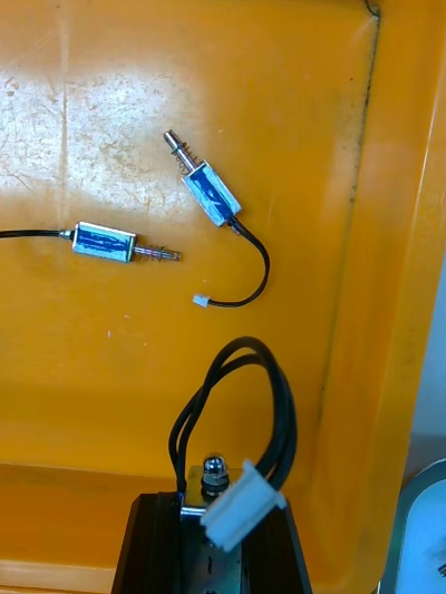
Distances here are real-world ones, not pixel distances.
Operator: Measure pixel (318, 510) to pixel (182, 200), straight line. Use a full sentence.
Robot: The vector from pixel (318, 510) to pixel (182, 200) has a length of 189 millimetres.
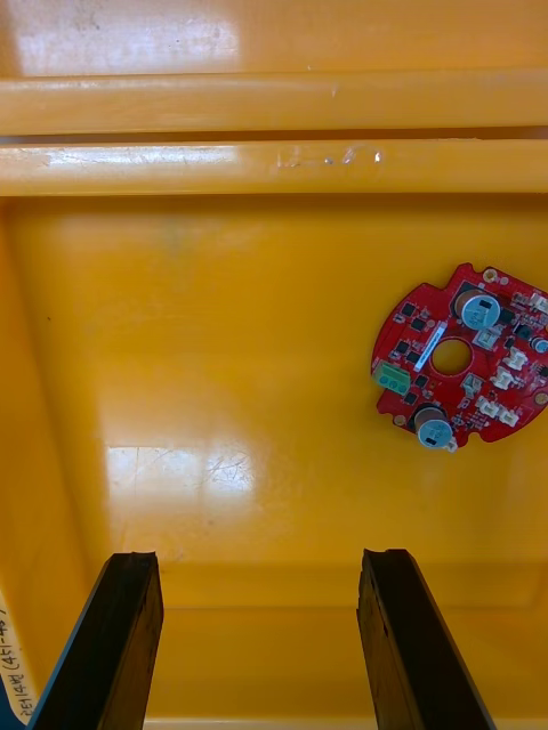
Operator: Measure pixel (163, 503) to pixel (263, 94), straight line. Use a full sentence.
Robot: The vector from pixel (163, 503) to pixel (263, 94) has a length of 226 millimetres.
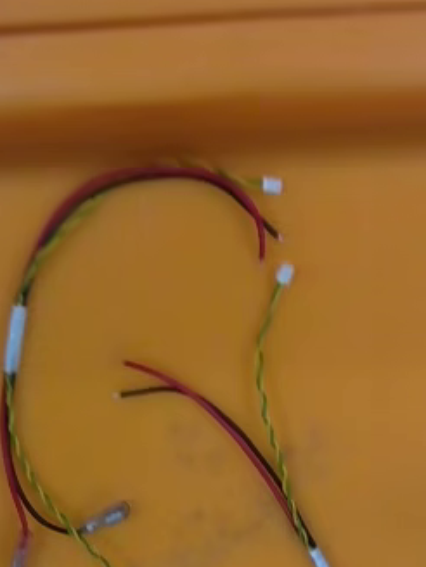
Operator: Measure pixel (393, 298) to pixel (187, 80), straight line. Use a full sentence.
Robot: The vector from pixel (393, 298) to pixel (187, 80) has a length of 109 millimetres.
